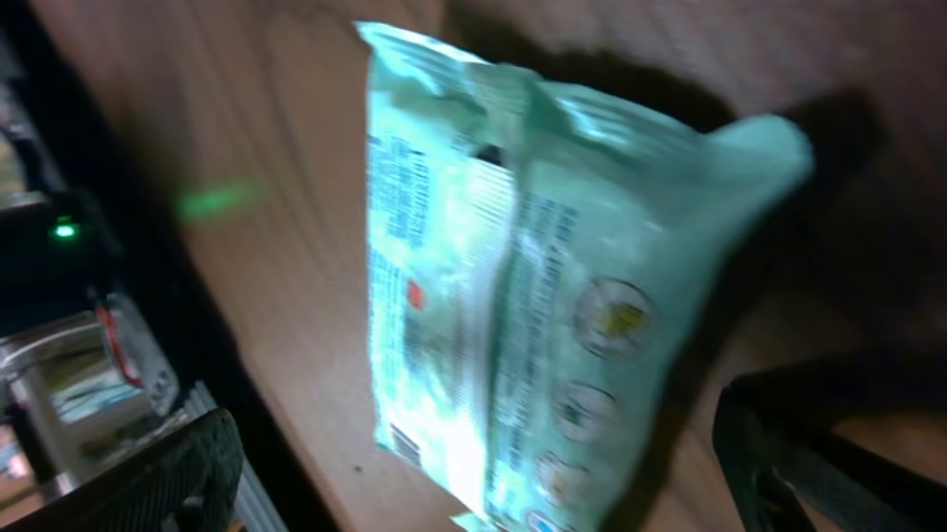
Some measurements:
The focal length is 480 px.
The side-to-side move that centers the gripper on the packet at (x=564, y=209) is 1.5 centimetres to the right.
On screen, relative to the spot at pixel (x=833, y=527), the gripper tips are higher.
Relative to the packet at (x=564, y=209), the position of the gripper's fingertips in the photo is lower.
